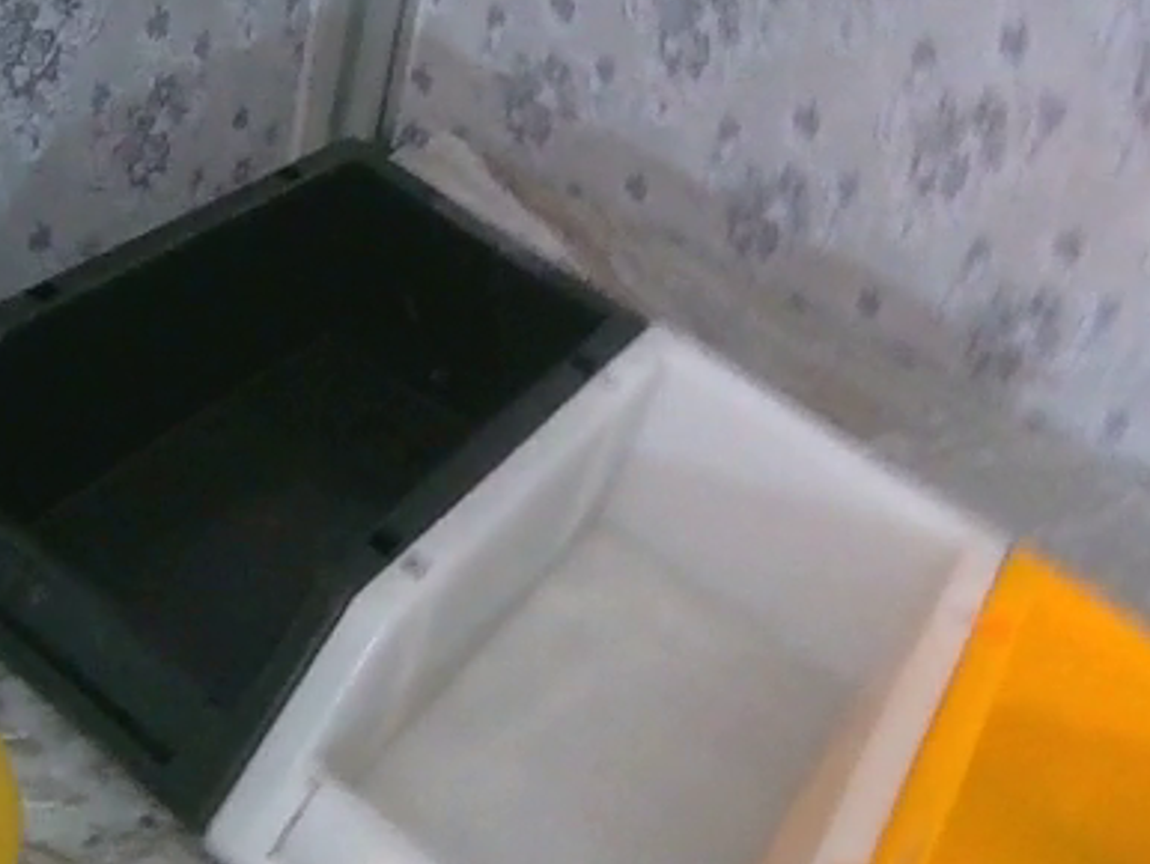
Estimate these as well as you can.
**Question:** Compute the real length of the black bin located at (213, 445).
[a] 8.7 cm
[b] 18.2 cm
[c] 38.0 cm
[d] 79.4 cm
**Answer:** b

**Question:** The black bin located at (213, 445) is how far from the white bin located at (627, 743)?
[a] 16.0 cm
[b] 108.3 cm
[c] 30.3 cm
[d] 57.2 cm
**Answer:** a

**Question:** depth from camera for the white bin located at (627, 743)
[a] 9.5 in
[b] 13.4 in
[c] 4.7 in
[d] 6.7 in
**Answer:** b

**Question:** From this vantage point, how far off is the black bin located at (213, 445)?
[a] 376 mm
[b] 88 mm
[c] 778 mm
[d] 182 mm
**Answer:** a

